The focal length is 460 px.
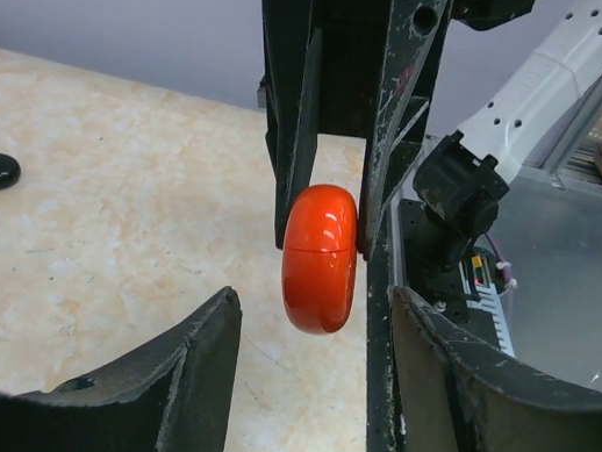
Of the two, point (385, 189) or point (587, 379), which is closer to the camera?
point (385, 189)

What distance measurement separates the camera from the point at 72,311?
1.317ft

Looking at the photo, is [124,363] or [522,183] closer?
[124,363]

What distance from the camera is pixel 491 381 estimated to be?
0.237 ft

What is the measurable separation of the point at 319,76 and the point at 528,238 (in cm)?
54.6

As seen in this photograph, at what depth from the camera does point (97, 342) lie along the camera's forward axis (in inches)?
15.17

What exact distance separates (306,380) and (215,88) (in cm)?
54.0

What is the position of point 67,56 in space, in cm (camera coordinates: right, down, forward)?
(-38.6, -28.1, 76.6)

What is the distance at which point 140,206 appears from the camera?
518 mm

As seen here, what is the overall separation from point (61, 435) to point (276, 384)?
36.2 centimetres

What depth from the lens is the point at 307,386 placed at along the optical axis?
0.395m

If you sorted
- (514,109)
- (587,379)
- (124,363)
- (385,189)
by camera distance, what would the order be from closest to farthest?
1. (124,363)
2. (385,189)
3. (514,109)
4. (587,379)

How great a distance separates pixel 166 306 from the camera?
427 millimetres

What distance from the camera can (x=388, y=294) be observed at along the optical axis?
501 millimetres

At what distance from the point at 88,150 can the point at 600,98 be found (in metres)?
0.758

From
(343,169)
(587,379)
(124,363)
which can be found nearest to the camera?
(124,363)

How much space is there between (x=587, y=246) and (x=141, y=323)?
607 millimetres

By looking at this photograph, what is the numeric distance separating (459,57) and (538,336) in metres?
0.437

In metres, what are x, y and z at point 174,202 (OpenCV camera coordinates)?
(-0.147, -0.027, 0.534)

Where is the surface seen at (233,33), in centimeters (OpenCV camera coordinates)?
(-10.4, -29.7, 70.9)

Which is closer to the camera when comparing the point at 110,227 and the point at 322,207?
the point at 322,207

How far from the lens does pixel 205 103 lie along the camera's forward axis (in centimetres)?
71.8

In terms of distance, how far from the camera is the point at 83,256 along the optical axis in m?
0.450
